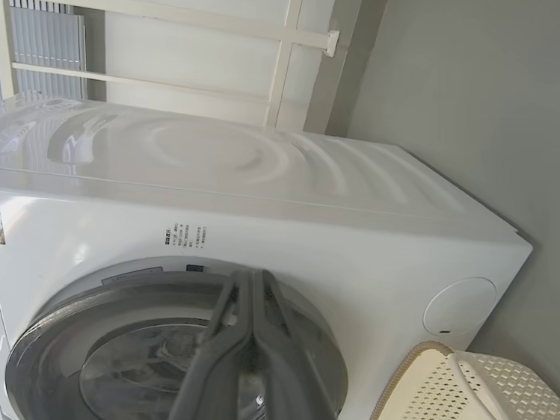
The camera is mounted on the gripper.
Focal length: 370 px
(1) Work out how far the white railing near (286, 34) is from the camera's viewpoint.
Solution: 1.057 metres
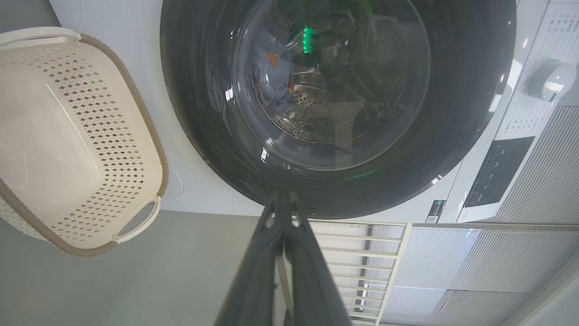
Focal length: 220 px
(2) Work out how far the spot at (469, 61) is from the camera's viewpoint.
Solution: 0.255 metres
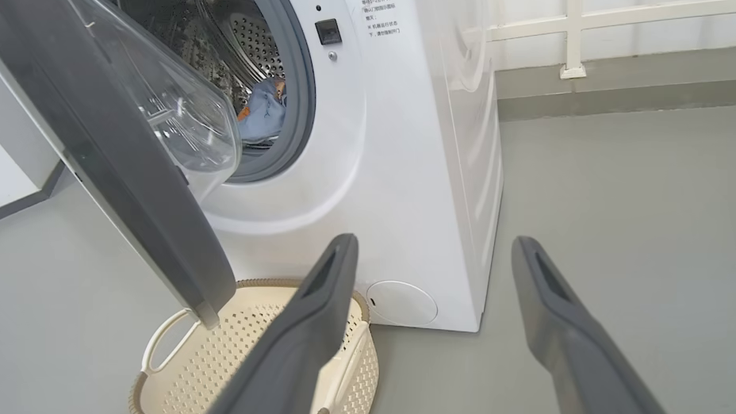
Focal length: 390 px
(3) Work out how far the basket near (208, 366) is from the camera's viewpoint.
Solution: 0.612 metres
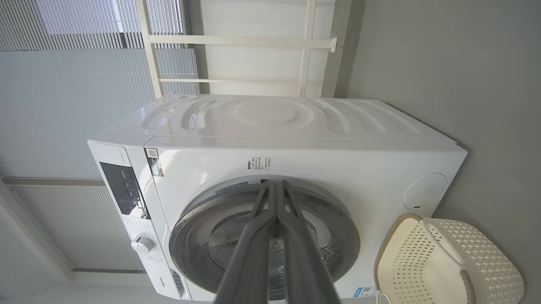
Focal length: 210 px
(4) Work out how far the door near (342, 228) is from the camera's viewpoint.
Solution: 0.438 metres
